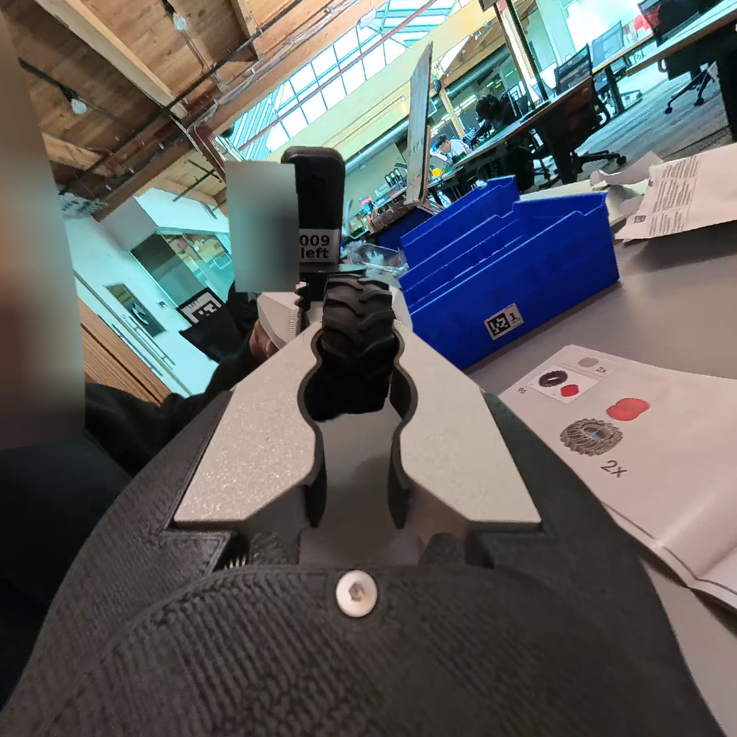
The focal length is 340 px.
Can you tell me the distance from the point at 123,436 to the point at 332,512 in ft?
0.77

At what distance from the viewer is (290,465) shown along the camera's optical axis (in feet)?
0.24

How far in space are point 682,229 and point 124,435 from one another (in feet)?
2.00

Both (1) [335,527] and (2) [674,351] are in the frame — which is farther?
(1) [335,527]

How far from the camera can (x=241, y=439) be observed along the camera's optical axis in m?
0.08

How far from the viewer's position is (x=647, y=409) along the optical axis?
25.3 cm

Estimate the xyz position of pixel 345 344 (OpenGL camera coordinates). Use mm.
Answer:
(-8, 8, -116)

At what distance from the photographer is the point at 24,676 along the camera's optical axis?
0.05 metres

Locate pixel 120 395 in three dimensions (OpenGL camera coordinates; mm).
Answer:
(-293, -32, -394)

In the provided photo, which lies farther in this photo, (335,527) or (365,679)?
(335,527)

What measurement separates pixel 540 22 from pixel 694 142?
13.624 feet

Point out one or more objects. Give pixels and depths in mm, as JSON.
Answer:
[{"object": "large blue bin", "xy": [511, 281], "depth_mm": 390}, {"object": "tire", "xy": [357, 343], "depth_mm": 114}]

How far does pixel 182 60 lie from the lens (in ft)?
11.91

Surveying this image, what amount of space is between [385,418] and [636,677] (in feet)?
1.33

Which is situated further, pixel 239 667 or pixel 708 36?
pixel 708 36

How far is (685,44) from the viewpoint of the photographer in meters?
1.39

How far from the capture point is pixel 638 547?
19.9cm

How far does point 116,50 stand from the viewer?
2760mm
